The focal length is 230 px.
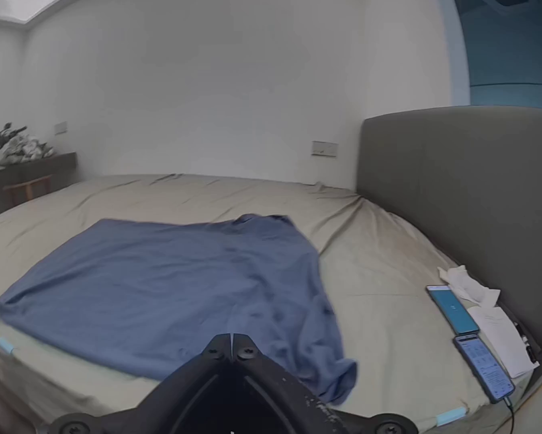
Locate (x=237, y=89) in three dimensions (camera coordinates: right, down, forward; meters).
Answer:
(-0.196, -0.855, 1.365)

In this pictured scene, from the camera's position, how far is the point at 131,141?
1.435 m

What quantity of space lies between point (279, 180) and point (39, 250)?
1.403 meters

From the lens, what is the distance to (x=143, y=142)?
144.4 cm

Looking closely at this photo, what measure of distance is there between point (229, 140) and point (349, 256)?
1190mm

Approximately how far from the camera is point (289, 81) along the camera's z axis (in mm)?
1359

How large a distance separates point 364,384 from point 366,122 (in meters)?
1.472

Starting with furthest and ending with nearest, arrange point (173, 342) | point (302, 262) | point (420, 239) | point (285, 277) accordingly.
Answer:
1. point (420, 239)
2. point (302, 262)
3. point (285, 277)
4. point (173, 342)

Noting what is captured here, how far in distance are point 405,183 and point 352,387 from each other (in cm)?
95.0

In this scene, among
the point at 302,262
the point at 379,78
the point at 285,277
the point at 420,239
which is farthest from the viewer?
the point at 379,78

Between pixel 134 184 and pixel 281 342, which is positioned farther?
pixel 134 184

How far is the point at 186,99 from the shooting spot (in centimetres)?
136.7

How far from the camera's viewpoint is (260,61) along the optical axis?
1.310 meters

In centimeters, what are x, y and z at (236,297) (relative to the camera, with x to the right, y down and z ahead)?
(-5.8, 14.0, 37.5)

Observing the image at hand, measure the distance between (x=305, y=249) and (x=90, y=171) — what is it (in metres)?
1.891

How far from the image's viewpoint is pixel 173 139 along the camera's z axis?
1451 millimetres

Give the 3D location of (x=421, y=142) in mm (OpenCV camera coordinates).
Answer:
(622, -312, 789)

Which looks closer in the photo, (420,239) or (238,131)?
(420,239)

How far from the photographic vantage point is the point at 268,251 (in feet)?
1.791

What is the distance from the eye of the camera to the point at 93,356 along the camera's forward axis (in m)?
0.194

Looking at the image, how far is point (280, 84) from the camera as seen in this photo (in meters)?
1.365

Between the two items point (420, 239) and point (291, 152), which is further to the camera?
point (291, 152)

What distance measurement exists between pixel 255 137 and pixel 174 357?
1.430 metres
